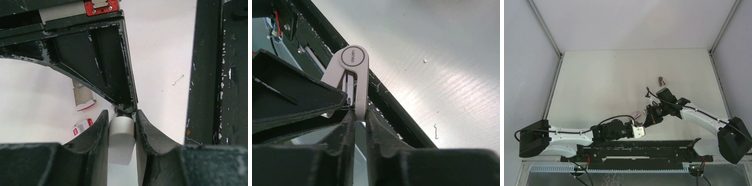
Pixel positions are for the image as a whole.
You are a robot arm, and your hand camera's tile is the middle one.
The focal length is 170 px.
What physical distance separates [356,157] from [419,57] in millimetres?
267

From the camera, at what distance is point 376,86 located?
0.259 meters

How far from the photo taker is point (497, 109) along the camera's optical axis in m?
0.164

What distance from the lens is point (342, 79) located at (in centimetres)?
13.6

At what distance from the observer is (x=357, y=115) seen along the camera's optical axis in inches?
5.18

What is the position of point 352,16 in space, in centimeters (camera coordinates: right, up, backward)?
(-3.2, 10.7, -23.6)

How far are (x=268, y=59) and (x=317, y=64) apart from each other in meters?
0.208

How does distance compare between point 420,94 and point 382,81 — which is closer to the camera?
point 420,94

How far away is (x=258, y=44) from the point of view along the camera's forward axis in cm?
54.2

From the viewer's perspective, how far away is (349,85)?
0.136m

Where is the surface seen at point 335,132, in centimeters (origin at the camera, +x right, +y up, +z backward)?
(-2.2, -2.2, -9.2)

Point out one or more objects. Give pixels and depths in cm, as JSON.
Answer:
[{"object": "stapler", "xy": [354, 71], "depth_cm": 13.3}]

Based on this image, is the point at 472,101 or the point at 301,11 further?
the point at 301,11

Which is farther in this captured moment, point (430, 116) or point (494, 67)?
point (430, 116)

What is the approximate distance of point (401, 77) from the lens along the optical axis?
0.725 ft

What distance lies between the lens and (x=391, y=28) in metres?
0.204

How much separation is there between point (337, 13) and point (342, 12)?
1.1cm

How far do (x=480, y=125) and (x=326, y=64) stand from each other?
0.855 ft
